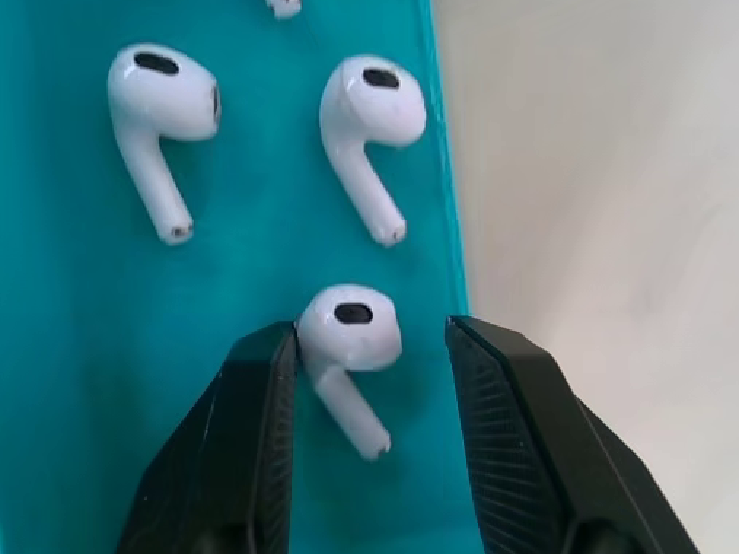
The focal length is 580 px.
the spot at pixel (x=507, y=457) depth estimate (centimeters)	7
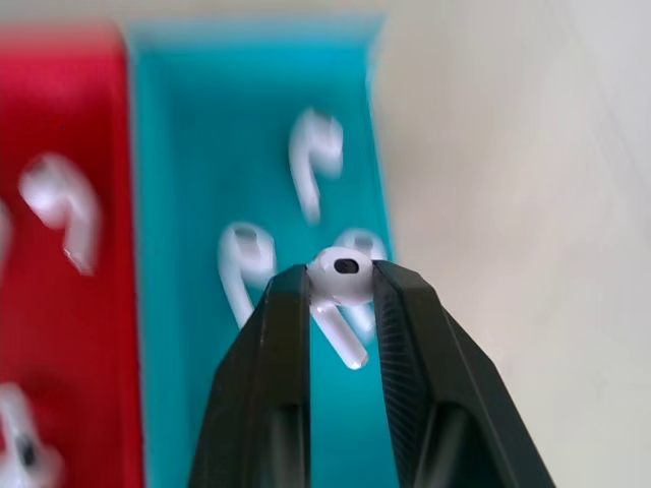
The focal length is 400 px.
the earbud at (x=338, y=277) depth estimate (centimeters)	10
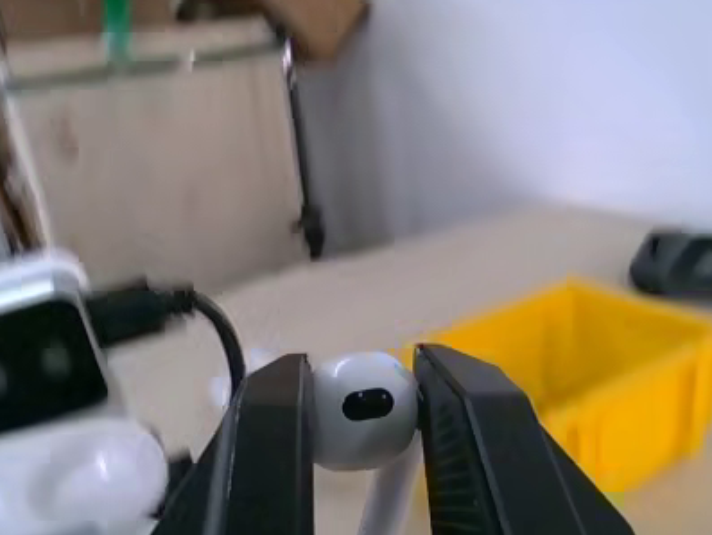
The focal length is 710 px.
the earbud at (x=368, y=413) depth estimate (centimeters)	10
